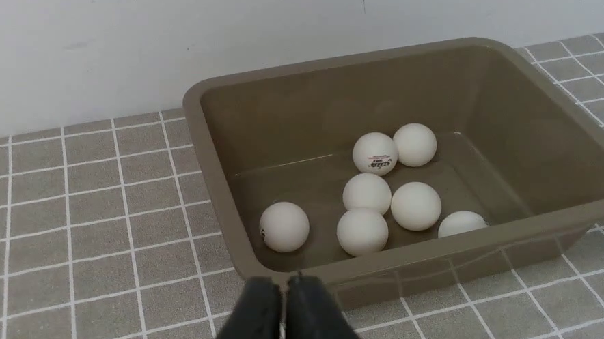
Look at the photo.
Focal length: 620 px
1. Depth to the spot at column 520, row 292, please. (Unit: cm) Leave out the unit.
48.2
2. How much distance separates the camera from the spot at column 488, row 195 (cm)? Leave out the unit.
55.8
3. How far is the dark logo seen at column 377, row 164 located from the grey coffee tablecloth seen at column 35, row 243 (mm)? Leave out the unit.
295
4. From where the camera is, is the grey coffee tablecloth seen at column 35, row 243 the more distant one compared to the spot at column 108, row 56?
no
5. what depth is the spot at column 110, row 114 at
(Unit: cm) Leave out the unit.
61.2
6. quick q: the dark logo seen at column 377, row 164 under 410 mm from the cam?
no
